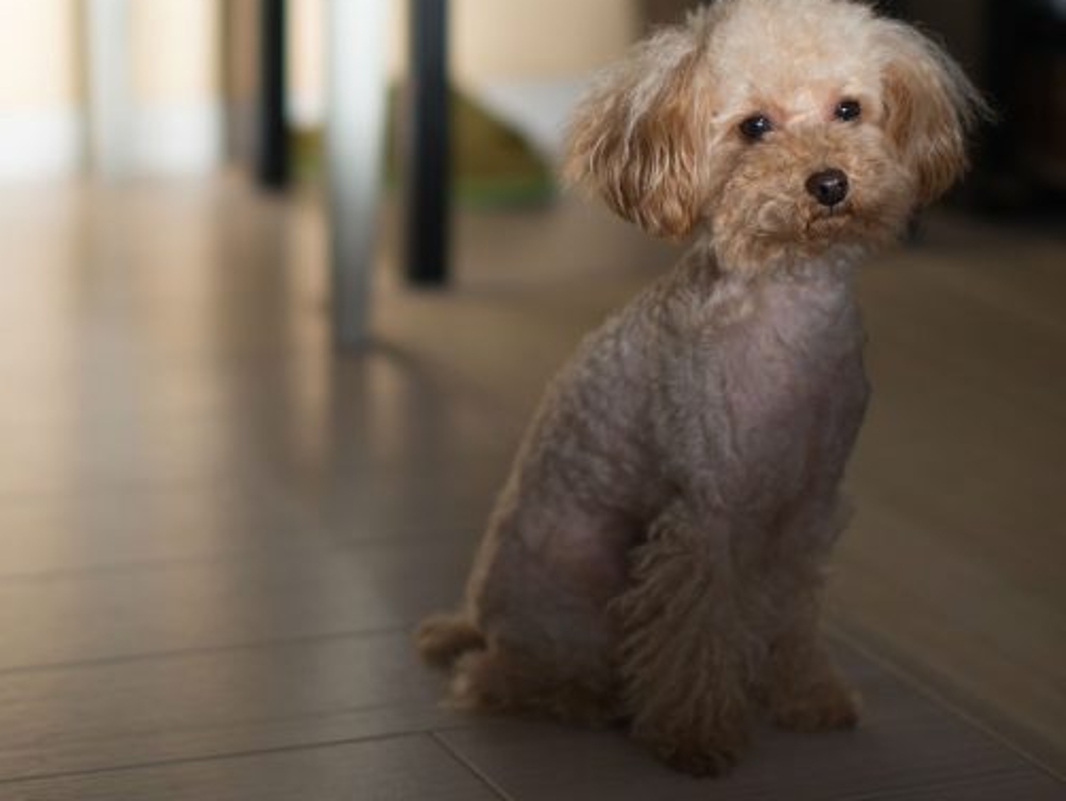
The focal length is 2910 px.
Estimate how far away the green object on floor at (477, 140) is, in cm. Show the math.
Endpoints: (291, 132), (552, 170)
Physical size ≈ 30.9 cm
Size in the image = √((552 - 291)² + (170 - 132)²) = 264 px
Distance = focal length · physical size / size in the image = 2910 · 30.9 / 264 = 340.6 cm
